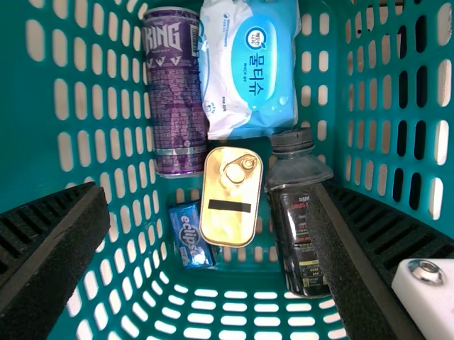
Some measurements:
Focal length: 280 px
> If the two objects switched spots, which would shift left in the camera's view, the bottle at (296, 170) or the small blue packet at (194, 251)?
The bottle
> If the small blue packet at (194, 251) is towed to the left on screen, is it being pulled toward the bottle at (296, 170)?
No
> Viewing this photo on a small screen that starts at the top and scrolls down, which of the wipes packet at (246, 53) or the bottle at (296, 170) comes into view last?
The bottle
